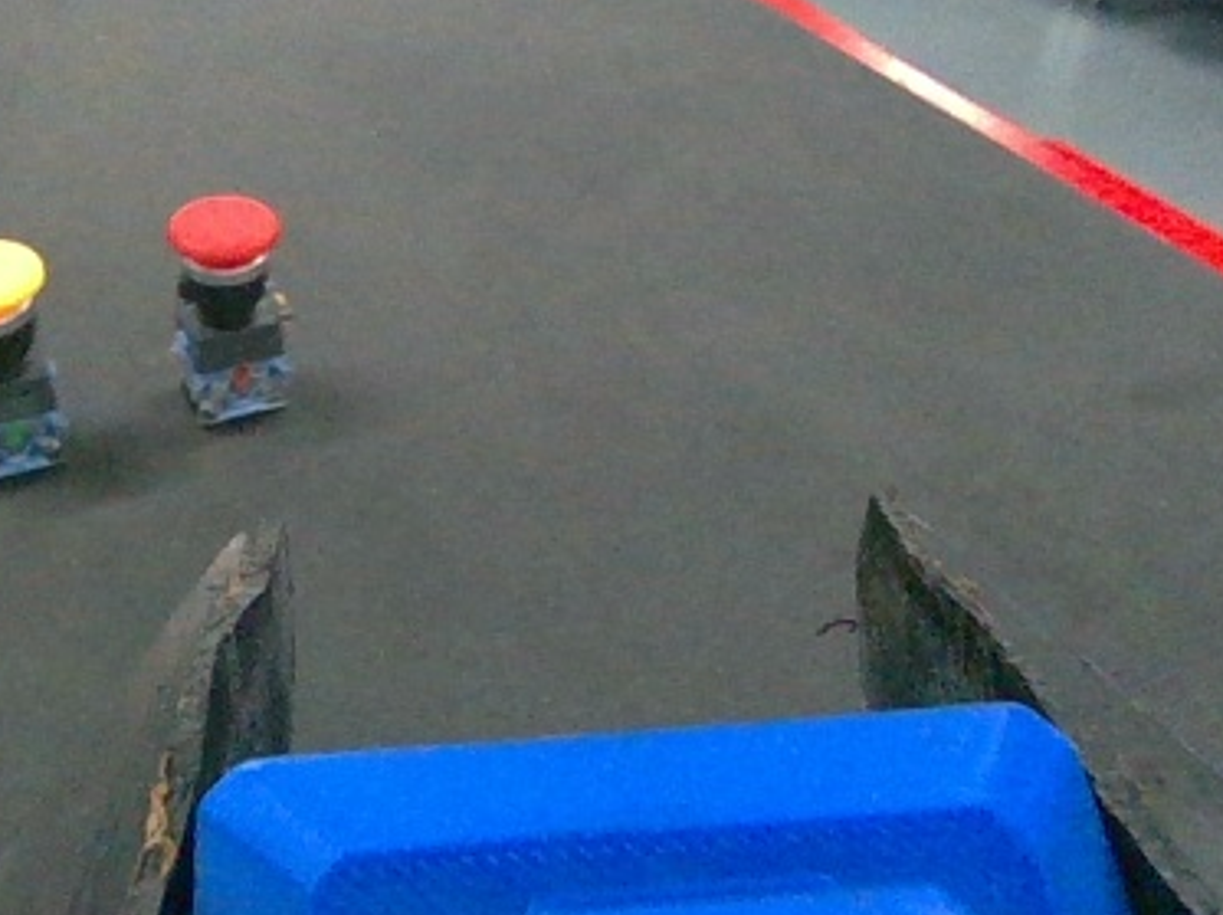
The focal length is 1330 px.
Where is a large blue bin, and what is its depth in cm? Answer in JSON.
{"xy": [886, 874], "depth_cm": 6.3}
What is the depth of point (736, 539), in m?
0.45
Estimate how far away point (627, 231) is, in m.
0.63
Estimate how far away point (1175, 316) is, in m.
0.58
